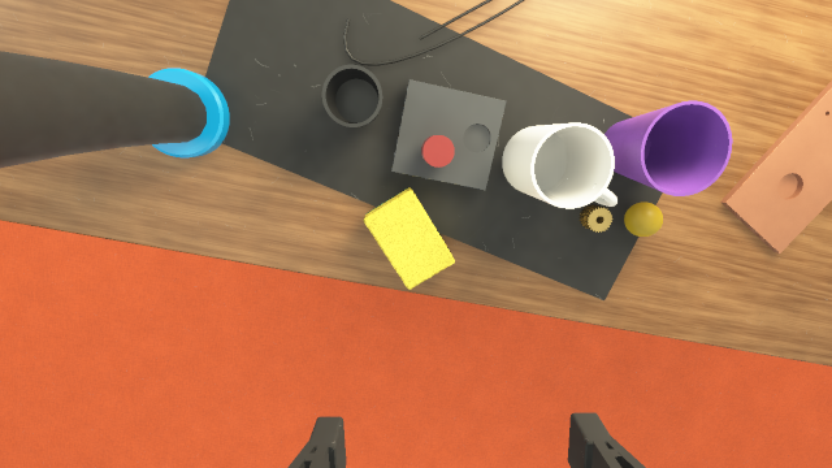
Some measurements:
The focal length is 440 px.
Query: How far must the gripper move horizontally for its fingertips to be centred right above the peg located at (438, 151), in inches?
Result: 4
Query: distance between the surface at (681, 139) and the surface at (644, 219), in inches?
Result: 4
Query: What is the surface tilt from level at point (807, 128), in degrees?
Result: 0
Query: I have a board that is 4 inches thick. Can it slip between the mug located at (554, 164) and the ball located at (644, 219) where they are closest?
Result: No.
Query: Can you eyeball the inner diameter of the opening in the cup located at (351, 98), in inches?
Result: 2
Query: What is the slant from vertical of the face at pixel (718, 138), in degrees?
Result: 7
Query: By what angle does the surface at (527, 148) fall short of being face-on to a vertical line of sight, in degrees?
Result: 90
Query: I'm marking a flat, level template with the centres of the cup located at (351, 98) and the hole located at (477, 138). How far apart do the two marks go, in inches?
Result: 5
